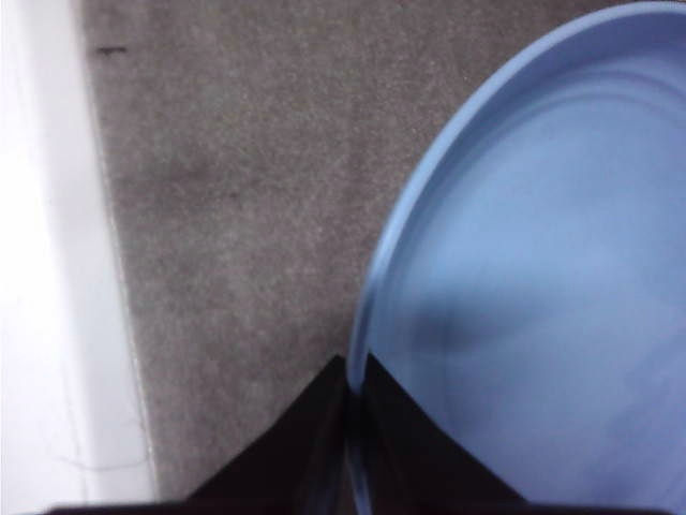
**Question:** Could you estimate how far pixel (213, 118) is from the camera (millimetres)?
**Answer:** 156 mm

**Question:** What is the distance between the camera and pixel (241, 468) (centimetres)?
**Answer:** 7.4 cm

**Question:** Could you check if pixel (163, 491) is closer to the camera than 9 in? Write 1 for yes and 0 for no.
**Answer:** 1

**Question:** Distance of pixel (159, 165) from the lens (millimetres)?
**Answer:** 152 mm

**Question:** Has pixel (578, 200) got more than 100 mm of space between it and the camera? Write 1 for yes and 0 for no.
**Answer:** 1

